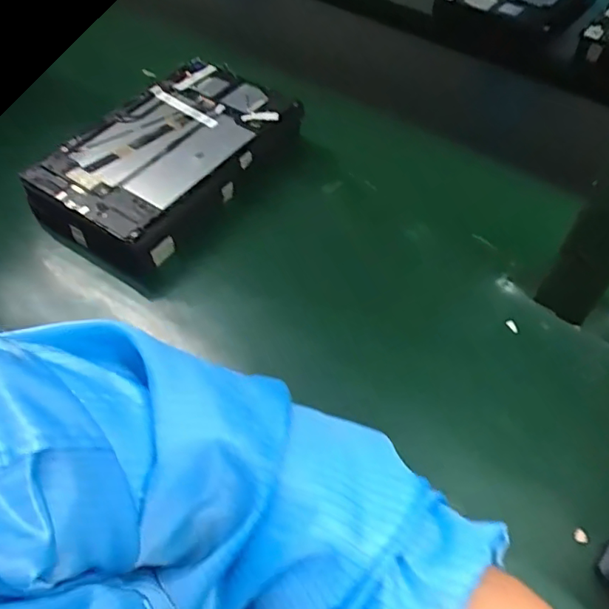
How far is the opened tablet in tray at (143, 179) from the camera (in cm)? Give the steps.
Edges: (67, 239), (239, 76)
True size ≈ 21.7 cm
Apparent size = √((239 - 67)² + (239 - 76)²) = 237 px
Focal length ≈ 550 px
Depth = focal length × true size / apparent size = 550 × 21.7 / 237 = 50.4 cm
